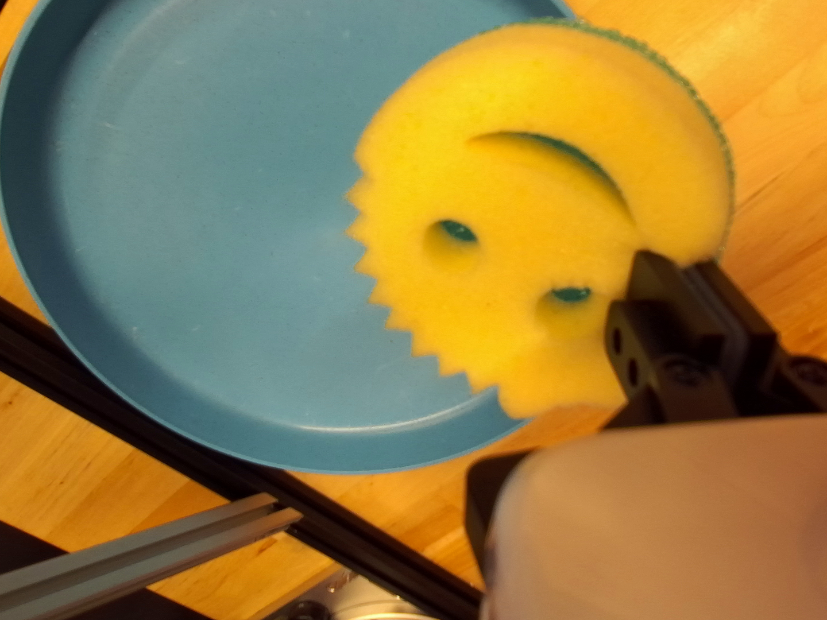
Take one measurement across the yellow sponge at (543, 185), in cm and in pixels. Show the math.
Actual span ≈ 9.1 cm
Edges: (436, 356), (631, 47)
Span in pixels = √((631 - 436)² + (356 - 47)²) = 365 px
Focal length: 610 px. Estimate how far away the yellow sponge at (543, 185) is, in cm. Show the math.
Distance from the camera = focal length · actual span / span in pixels = 610 · 9.1 / 365 = 15.2 cm
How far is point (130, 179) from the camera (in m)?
0.248
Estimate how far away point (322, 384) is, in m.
0.305
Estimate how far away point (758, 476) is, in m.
0.071
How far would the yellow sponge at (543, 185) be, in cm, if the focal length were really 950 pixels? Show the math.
Distance from the camera = focal length · actual span / span in pixels = 950 · 9.1 / 365 = 23.7 cm
